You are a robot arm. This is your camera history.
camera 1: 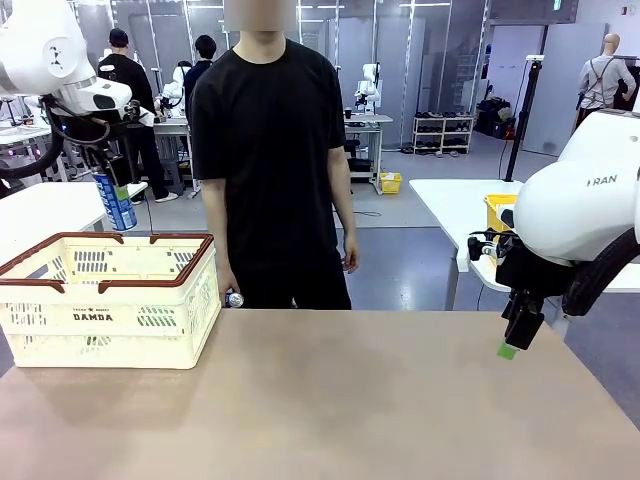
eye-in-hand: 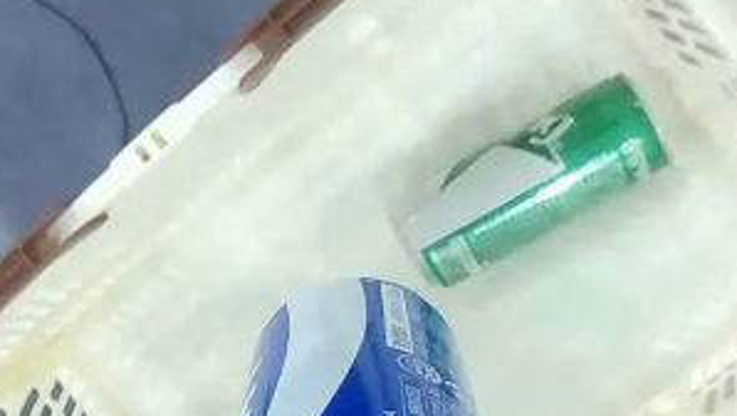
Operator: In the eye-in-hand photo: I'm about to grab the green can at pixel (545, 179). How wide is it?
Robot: 4.6 centimetres
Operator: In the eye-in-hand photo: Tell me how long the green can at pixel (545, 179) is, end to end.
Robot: 12.9 centimetres
